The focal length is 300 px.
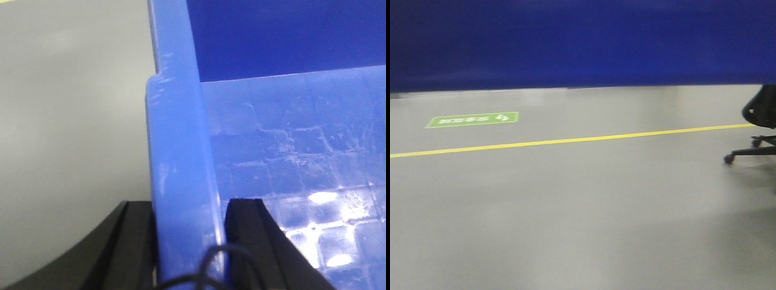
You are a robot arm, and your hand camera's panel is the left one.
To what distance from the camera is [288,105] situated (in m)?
0.299

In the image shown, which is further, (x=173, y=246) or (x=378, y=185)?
(x=378, y=185)

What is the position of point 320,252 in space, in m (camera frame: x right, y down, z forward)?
(0.115, 0.101, 0.255)

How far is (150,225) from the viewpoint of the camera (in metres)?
0.090

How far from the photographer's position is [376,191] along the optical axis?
282 mm

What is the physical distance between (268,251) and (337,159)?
0.239 meters

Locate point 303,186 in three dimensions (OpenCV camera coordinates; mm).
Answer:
(106, 48, 270)

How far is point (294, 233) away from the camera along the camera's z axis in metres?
0.263

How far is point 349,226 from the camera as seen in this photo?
0.261m

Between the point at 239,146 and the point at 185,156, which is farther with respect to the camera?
the point at 239,146

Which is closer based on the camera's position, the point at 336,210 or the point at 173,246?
the point at 173,246

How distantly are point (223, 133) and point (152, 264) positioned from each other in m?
0.212

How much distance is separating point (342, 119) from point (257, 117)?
0.282 feet

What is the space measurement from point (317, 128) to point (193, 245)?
0.248 meters

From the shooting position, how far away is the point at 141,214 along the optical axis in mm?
94

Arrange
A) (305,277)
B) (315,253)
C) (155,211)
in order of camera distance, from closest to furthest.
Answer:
(305,277) → (155,211) → (315,253)

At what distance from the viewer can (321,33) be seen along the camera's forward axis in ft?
0.862

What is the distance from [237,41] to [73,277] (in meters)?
0.225

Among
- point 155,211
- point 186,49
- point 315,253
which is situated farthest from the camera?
point 315,253

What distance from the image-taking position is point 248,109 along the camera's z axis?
0.297 meters

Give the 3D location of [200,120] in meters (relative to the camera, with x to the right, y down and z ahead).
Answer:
(0.005, -0.004, 0.102)

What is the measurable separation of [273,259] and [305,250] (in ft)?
0.696

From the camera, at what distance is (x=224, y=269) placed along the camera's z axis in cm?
8.4
